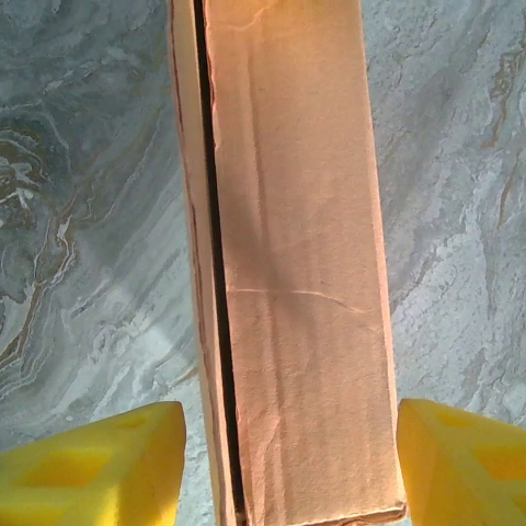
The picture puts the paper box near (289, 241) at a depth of 102 mm.
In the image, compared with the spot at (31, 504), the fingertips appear higher.
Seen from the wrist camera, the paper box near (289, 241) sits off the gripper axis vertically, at 33 mm up.
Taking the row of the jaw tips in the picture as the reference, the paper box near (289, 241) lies above it.
